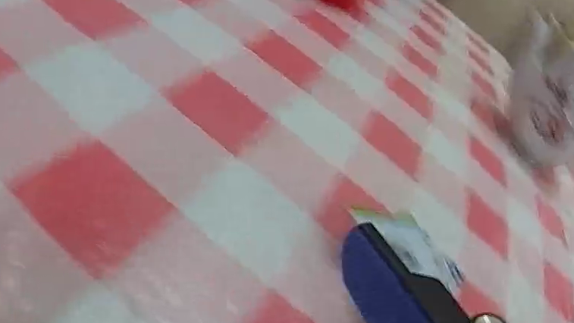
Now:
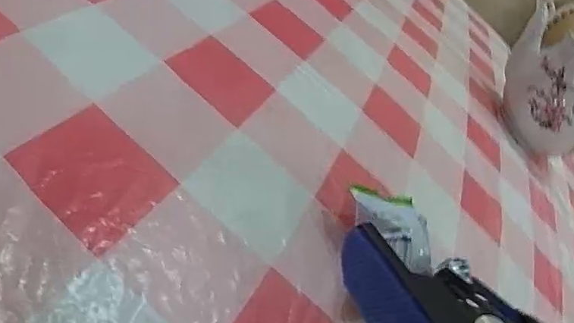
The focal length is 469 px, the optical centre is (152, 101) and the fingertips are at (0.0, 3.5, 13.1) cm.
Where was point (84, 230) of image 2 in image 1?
[86, 256]
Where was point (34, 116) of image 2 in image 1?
[36, 148]
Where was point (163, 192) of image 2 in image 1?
[163, 219]
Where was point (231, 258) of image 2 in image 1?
[231, 281]
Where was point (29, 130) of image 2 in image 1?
[32, 162]
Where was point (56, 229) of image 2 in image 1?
[59, 256]
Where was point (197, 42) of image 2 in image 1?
[194, 74]
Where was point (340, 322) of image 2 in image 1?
out of view
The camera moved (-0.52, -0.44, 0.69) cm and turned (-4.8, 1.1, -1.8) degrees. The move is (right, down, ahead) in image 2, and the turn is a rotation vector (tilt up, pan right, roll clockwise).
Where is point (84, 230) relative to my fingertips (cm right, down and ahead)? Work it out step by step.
Match in image 1: (86, 256)
Lens distortion: too large to triangulate
Depth: about 17.4 cm
Right of the camera: about -2.6 cm
Down from the camera: about 5.0 cm
Offset = (right, down, depth) - fingertips = (-2.6, 5.0, 17.4) - (0.0, 3.5, 13.1) = (-2.6, 1.5, 4.3) cm
If I closed now, would that point be between the fingertips? no
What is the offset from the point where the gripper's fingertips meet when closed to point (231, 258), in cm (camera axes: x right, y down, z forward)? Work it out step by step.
Match in image 1: (231, 281)
Lens distortion: too large to triangulate
Depth: about 19.0 cm
Right of the camera: about 3.4 cm
Down from the camera: about 6.7 cm
Offset = (right, down, depth) - fingertips = (3.4, 6.7, 19.0) - (0.0, 3.5, 13.1) = (3.4, 3.2, 5.9) cm
If I closed now, would that point be between the fingertips? no
